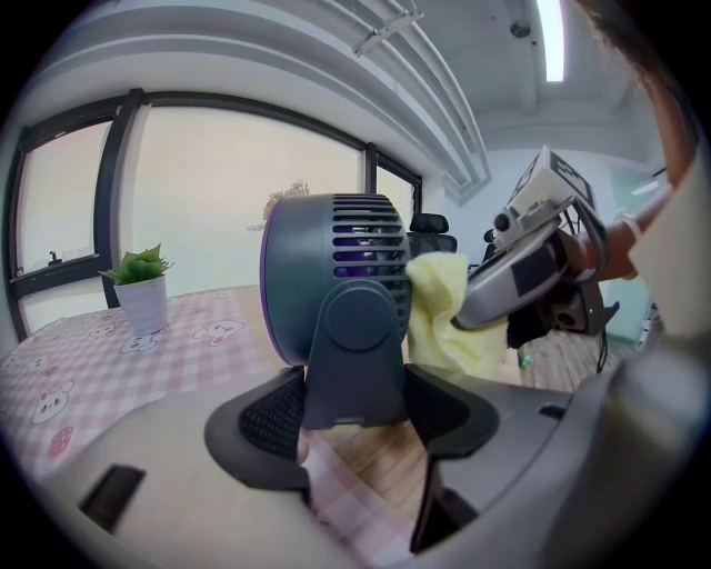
What's the z-distance of the spot at (374, 217) from the camera in cm?
Answer: 8.6
What's the distance from my viewpoint to the fan seen at (332, 282) in cm?
Answer: 7.4
Less than 12 centimeters from the camera: is that where the spot at (304, 276) is? Yes or no?
Answer: Yes
Who's farther from the camera here, the spot at (446, 297) or the spot at (356, 149)?
Answer: spot at (356, 149)
what depth is the spot at (399, 181) at
Answer in cm.
Answer: 162.0
i need the depth for the spot at (506, 306)
Answer in cm.
Answer: 7.6
Give me the range from the camera to the spot at (406, 152). Answer in cm.
Answer: 132.3
Using depth, how far is the fan seen at (332, 282) from the spot at (506, 306) in cm?
Answer: 9.6
